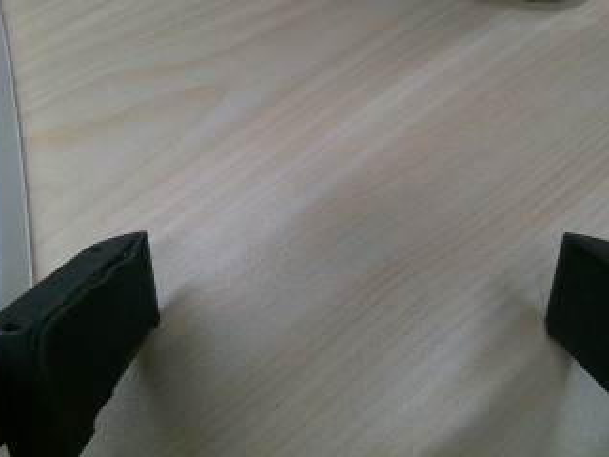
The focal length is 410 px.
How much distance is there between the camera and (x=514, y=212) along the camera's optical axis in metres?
0.112

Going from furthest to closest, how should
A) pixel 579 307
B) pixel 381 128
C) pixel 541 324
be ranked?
pixel 381 128 > pixel 541 324 > pixel 579 307

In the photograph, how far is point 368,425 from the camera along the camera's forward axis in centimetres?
9.1

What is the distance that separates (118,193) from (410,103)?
9.1cm

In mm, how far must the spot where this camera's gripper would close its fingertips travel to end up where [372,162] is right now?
28

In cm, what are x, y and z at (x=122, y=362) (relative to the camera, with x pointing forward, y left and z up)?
(7.6, 3.3, -2.5)

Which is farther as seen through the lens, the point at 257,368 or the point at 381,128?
the point at 381,128

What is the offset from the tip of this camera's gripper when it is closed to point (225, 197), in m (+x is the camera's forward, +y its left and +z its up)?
(0.003, 0.034, 0.016)

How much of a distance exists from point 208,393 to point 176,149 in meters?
0.070

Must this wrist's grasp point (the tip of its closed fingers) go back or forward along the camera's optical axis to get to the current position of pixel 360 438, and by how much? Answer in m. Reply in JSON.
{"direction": "back", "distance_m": 0.024}

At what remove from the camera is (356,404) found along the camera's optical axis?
0.304 ft

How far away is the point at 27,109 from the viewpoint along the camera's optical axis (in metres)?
0.133

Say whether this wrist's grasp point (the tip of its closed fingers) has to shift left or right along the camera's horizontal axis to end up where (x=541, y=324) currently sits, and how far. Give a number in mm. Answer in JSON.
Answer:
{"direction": "right", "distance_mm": 45}

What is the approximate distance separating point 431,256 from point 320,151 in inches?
1.72

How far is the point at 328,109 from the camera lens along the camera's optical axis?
0.422 ft

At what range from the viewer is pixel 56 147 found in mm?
126

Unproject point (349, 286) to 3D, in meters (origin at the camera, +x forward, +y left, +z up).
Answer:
(0.104, -0.011, -0.015)

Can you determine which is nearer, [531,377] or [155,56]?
[531,377]

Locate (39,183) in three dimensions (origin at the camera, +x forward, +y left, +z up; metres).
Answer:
(0.121, 0.077, 0.013)

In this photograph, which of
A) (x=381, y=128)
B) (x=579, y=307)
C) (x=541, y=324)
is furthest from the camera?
(x=381, y=128)

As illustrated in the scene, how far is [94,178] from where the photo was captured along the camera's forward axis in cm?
12.1

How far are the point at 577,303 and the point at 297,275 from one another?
0.061m

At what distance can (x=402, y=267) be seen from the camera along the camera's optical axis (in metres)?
0.106

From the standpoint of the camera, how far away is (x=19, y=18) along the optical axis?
0.495 feet

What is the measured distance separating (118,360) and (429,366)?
6.6 centimetres

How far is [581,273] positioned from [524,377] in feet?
0.103

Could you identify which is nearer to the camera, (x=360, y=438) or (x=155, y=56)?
(x=360, y=438)
